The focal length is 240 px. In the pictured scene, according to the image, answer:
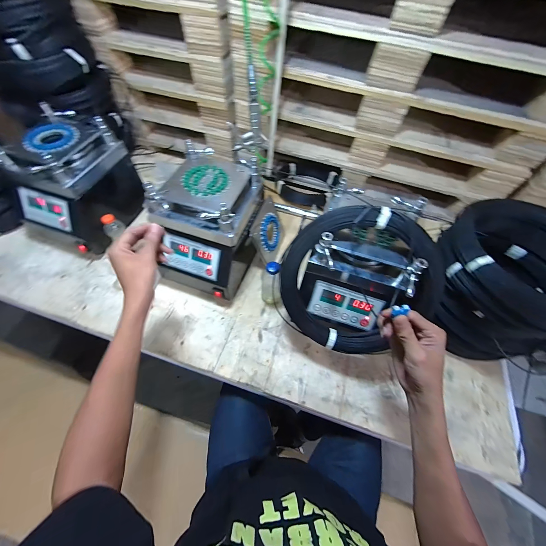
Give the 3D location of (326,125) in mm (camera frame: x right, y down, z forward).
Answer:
(198, -546, 881)

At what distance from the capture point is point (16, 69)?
71.9 cm

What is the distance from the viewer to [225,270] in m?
0.59

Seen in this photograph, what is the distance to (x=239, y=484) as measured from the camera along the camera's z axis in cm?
40.6

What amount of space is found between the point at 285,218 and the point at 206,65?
584 millimetres

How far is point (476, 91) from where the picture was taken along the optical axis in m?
0.75

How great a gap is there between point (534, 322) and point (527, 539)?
1375 mm

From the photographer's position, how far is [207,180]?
0.56m

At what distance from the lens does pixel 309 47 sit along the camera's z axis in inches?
34.49

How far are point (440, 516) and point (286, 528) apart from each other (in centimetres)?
21.4

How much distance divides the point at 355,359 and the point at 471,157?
78.6 cm

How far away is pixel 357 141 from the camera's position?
0.88m

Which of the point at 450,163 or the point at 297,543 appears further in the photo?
the point at 450,163

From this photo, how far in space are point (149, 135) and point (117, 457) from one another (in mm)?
1292

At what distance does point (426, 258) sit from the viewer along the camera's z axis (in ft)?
1.40

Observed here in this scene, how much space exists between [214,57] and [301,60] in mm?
291

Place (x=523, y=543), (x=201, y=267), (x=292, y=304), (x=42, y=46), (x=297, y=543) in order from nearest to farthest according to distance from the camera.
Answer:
(x=297, y=543), (x=292, y=304), (x=201, y=267), (x=42, y=46), (x=523, y=543)

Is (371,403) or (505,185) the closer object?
(371,403)

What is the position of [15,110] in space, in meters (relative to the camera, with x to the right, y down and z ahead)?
(-0.859, -0.543, 0.794)

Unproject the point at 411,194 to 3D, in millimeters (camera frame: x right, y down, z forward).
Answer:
(587, -331, 1006)

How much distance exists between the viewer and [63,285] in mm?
706

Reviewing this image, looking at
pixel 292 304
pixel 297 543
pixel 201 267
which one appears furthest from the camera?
pixel 201 267

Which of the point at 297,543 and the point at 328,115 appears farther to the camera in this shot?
the point at 328,115
